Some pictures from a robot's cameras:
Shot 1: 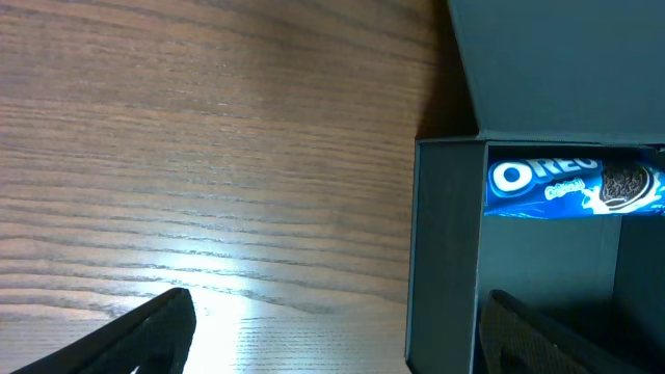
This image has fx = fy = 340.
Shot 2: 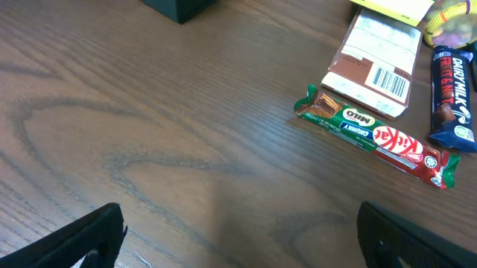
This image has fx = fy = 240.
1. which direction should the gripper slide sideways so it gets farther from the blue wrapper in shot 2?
left
